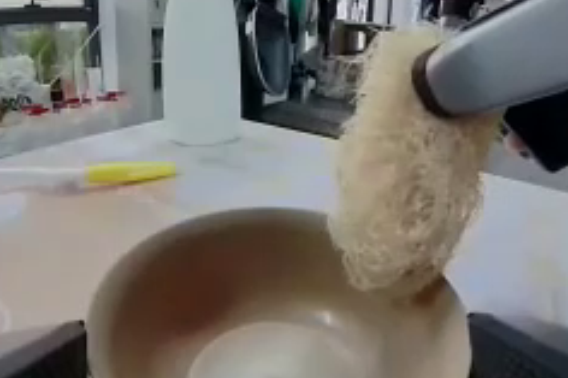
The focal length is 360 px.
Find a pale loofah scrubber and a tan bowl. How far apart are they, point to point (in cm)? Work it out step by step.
Pale loofah scrubber: pixel (400, 172), depth ≈ 11.5 cm
Tan bowl: pixel (275, 357), depth ≈ 13.2 cm
Gap across the image ≈ 8.6 cm
Depth gap = 13.2 − 11.5 = 1.7 cm
Distance = √(gap across the image² + depth gap²) = √(8.6² + 1.7²) = 8.8 cm
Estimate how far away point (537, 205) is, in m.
0.275
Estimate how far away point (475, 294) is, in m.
0.174
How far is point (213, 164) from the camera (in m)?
0.349
